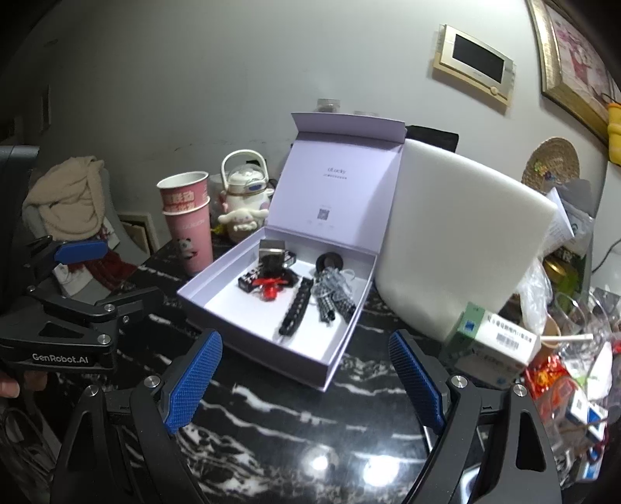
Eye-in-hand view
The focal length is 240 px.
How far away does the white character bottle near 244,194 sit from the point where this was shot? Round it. ~43 cm
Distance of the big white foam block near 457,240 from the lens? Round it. ~25 cm
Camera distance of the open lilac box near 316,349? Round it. ~30 cm
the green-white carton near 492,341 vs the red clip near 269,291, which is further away the red clip
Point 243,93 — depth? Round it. ~55 cm
